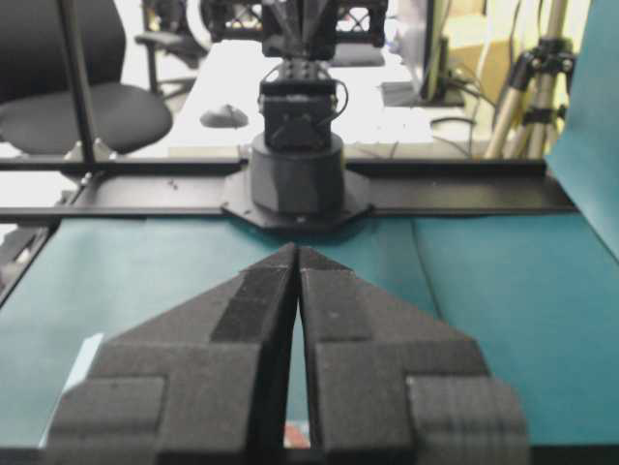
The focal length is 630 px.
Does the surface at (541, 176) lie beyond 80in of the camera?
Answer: Nope.
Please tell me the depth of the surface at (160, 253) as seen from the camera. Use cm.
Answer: 73.3
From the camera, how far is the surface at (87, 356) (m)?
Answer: 0.566
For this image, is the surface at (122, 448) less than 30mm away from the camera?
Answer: Nope.
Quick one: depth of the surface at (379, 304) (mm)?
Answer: 106
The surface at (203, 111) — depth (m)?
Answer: 1.231
